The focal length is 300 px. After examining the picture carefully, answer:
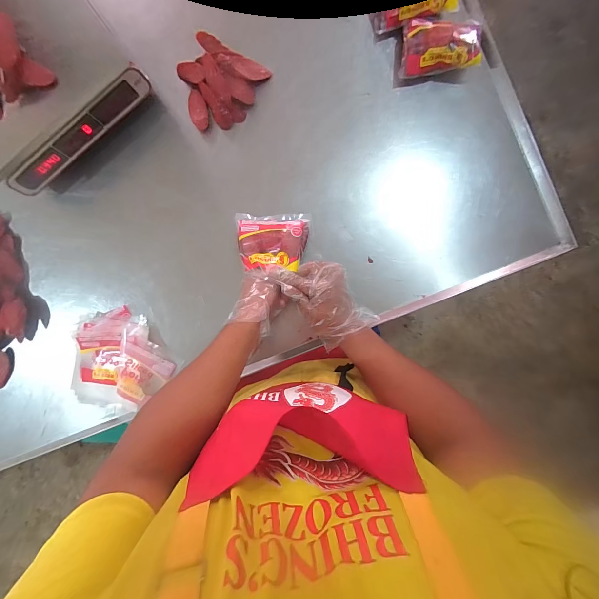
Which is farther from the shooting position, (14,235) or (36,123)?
(14,235)

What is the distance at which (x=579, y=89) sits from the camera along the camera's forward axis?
3.988 ft

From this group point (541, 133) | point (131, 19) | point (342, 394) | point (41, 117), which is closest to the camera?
point (342, 394)

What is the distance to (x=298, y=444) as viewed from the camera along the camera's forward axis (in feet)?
1.069

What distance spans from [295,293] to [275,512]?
33.8cm

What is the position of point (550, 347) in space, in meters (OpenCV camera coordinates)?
(1.083, 0.205, 1.306)

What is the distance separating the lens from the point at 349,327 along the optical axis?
1.759 ft

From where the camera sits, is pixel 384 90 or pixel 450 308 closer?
pixel 384 90

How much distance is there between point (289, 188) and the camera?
63.1 cm

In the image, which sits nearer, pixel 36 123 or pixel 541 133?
pixel 36 123

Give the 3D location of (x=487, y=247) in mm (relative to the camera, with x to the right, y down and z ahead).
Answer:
(362, -101, 583)

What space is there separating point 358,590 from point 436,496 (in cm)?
10.9

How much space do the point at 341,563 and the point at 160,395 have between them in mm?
314

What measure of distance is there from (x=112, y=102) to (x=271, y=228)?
38.8cm

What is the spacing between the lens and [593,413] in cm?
127.0

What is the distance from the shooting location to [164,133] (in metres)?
0.630

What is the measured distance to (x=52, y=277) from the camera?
0.679m

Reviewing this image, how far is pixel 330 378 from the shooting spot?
0.552 m

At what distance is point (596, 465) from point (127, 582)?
174.2 centimetres

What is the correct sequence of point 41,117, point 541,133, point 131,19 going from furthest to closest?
point 541,133, point 131,19, point 41,117

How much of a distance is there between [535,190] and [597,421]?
1289 millimetres

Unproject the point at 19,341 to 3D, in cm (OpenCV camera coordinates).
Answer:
(-61.9, 9.3, 67.0)

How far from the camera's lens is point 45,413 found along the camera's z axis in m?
0.683
